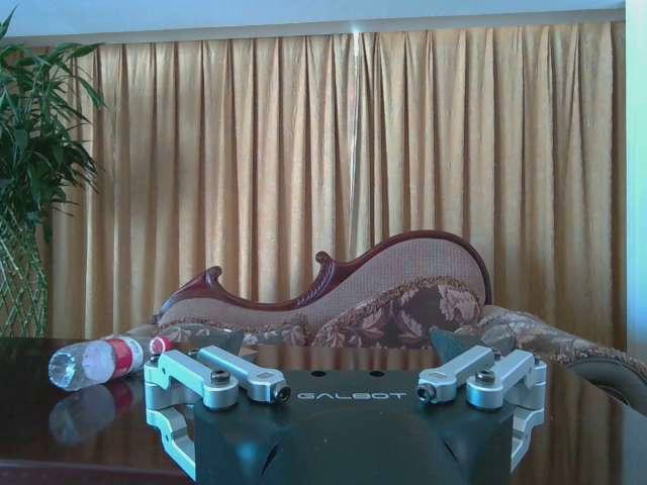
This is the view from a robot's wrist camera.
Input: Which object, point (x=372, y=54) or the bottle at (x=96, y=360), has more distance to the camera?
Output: point (x=372, y=54)
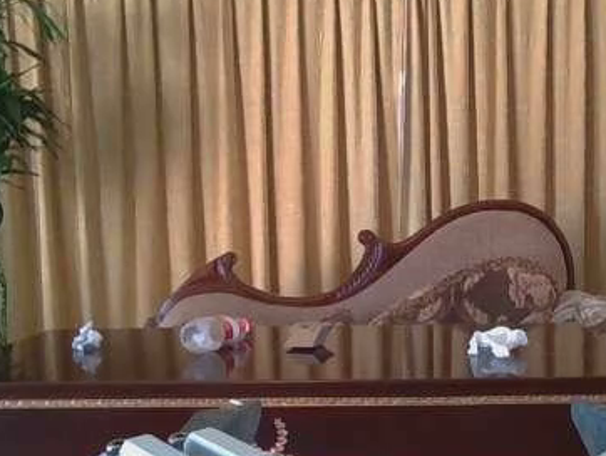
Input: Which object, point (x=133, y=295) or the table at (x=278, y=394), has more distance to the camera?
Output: point (x=133, y=295)
